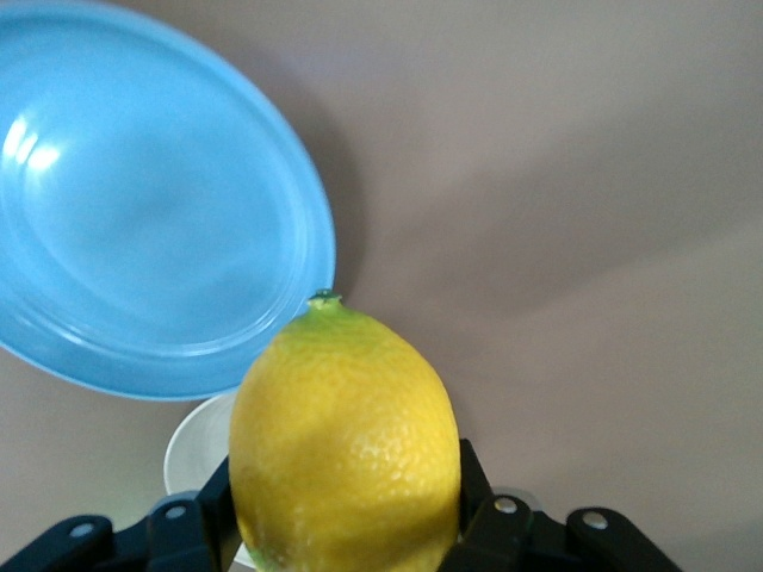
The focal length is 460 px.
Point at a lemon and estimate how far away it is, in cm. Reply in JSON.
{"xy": [346, 465], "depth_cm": 10.5}
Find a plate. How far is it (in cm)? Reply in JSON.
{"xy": [168, 229], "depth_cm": 23.4}
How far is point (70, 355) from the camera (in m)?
0.263
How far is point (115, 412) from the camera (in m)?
0.318
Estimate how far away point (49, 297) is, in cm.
25.7
